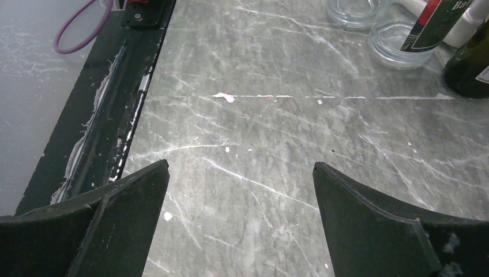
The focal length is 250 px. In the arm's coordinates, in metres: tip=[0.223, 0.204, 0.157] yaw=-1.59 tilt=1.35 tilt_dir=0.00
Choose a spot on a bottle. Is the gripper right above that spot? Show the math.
Bottle: at (466, 71)
Going straight down, the gripper lands at: (254, 215)
Gap right in the picture ≈ 0.268 m
Gap up in the picture ≈ 0.163 m
Picture right, in the arm's axes = (cos(yaw), sin(yaw)) = (cos(-1.59), sin(-1.59)) = (-0.019, -1.000)
Picture up, in the arm's axes = (-sin(yaw), cos(yaw)) = (1.000, -0.019)
Move = gap right × picture right + gap up × picture up = 0.268 × (-0.019, -1.000) + 0.163 × (1.000, -0.019) = (0.158, -0.271) m
New position = tip + move = (0.223, 0.204) + (0.158, -0.271) = (0.381, -0.067) m
Length of the move = √(0.158² + (-0.271)²) = 0.314 m
Lined up (within 0.02 m)? 0.314 ≥ 0.02, so no
